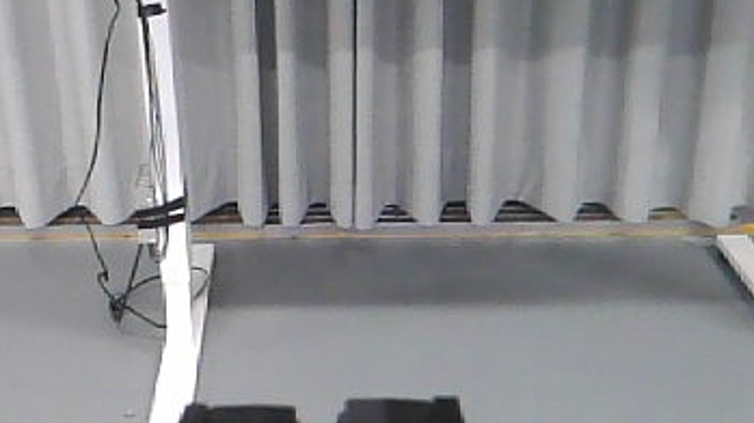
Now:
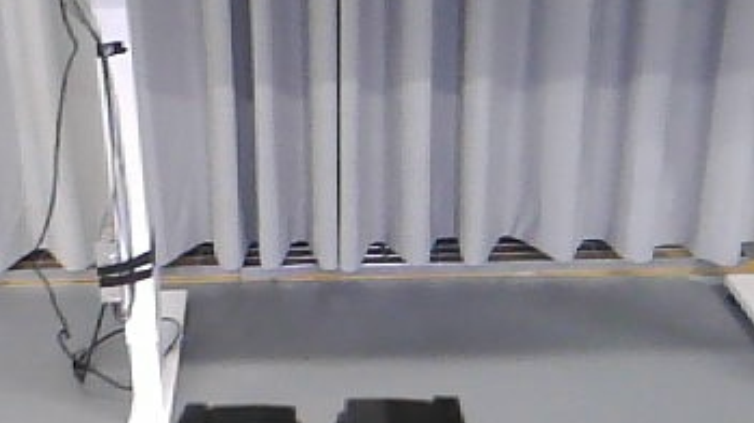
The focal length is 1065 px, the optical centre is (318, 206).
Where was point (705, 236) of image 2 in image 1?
[698, 199]
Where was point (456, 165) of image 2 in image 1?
[465, 130]
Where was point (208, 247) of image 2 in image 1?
[233, 206]
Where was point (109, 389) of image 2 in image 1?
[144, 327]
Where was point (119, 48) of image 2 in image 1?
[158, 9]
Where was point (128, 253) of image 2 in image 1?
[164, 198]
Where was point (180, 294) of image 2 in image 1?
[207, 247]
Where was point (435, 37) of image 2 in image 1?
[445, 10]
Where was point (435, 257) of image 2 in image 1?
[445, 218]
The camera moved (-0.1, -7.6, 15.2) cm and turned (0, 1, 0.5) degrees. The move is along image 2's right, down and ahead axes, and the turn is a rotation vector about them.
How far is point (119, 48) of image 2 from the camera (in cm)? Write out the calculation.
Same point in image 1: (158, 9)
Lens distortion: small
With the camera's turn undone = (158, 9) rotated by (0, -1, -0.5) degrees = (137, 10)
Shift in y = 10 - 48 = -38 px
Pixels from centre = 10 - 206 = -196 px
Depth = (focal length · move down - pixels from centre · move ahead) / shift = (1065 · (-7.6) - (-196) · 15.2) / (-38) = (-8094 - (-2979.2)) / (-38) = -5114.8 / (-38) = 134.6 cm
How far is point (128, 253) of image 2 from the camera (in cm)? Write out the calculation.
Same point in image 1: (164, 198)
Lens distortion: small
With the camera's turn undone = (164, 198) rotated by (0, -1, -0.5) degrees = (145, 199)
Shift in y = 199 - 253 = -54 px
Pixels from centre = 199 - 206 = -7 px
Depth = (focal length · move down - pixels from centre · move ahead) / shift = (1065 · (-7.6) - (-7) · 15.2) / (-54) = (-8094 - (-106.4)) / (-54) = -7987.6 / (-54) = 147.9 cm
